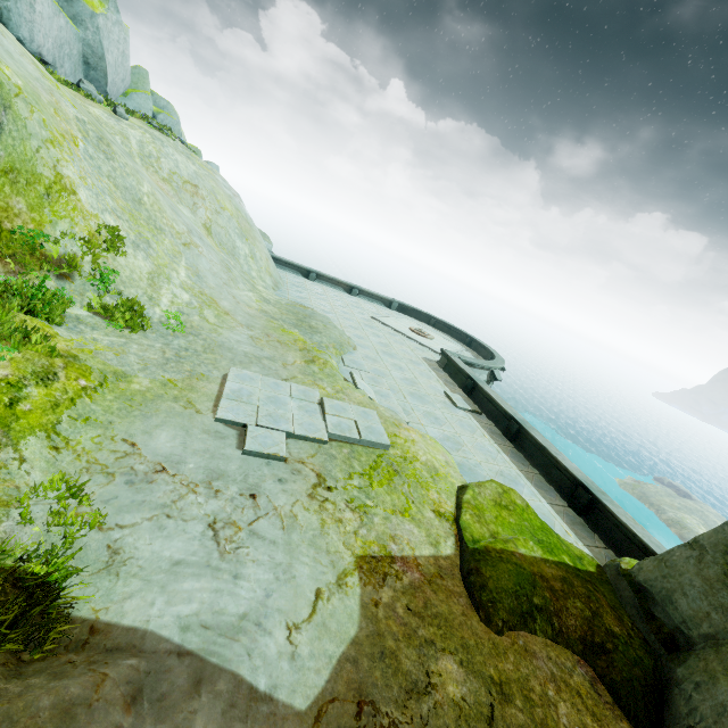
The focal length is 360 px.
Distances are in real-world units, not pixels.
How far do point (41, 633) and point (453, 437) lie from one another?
11.1 metres

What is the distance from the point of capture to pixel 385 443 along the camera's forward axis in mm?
8680

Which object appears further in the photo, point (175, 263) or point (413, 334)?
point (413, 334)

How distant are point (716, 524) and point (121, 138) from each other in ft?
207

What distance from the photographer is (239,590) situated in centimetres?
448

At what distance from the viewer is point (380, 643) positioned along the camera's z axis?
15.0 feet

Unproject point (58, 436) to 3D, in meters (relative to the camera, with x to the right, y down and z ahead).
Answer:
(-4.54, 1.07, 5.41)

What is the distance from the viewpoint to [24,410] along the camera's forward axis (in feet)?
17.1

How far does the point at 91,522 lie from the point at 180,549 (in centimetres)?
115

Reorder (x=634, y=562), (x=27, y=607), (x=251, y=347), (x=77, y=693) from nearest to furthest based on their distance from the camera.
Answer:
1. (x=77, y=693)
2. (x=27, y=607)
3. (x=634, y=562)
4. (x=251, y=347)

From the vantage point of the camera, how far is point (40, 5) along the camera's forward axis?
15508 millimetres

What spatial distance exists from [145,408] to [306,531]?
3.82 metres

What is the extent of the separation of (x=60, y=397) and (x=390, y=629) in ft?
19.9

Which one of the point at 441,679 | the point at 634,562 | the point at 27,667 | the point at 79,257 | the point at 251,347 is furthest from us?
the point at 251,347

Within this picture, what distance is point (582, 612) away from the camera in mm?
6141

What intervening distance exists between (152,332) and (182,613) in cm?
732

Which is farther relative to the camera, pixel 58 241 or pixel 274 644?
pixel 58 241

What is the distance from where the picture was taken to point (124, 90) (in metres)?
21.8

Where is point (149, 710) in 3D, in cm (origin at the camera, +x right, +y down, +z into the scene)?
(-184, 298, 313)

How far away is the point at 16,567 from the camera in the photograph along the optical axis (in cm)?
350

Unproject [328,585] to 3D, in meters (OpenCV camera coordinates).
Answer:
(-0.49, 3.05, 5.02)

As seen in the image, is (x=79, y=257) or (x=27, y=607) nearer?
(x=27, y=607)

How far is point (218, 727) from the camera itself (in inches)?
127
